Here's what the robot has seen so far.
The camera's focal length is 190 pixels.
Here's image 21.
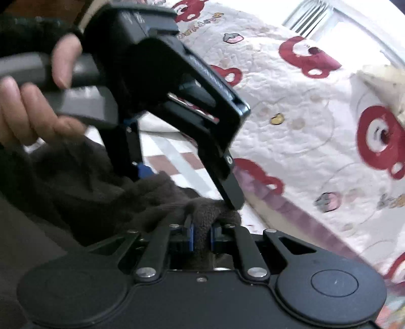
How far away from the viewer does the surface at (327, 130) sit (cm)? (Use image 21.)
44.4 cm
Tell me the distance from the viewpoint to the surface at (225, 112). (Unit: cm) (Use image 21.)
10.8 cm
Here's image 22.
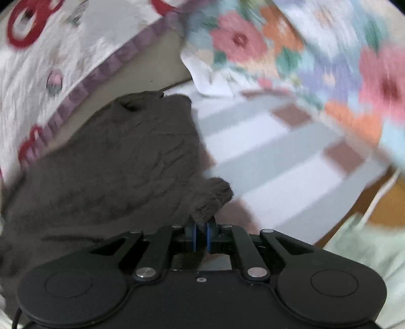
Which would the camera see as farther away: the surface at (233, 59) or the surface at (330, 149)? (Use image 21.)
the surface at (233, 59)
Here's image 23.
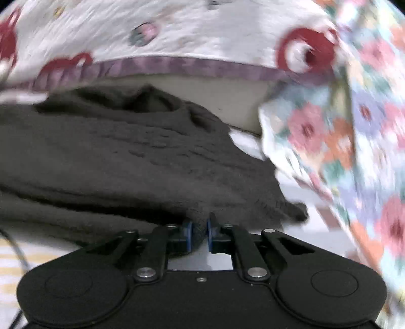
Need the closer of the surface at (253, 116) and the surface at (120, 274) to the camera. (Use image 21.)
the surface at (120, 274)
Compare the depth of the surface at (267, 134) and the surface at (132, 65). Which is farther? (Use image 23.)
the surface at (267, 134)
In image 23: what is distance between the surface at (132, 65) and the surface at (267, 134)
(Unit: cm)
40.6 cm
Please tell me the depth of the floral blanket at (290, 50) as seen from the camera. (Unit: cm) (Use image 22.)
34.6 cm
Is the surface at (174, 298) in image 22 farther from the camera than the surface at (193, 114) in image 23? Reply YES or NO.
NO
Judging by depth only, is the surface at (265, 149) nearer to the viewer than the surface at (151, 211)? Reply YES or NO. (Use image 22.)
NO
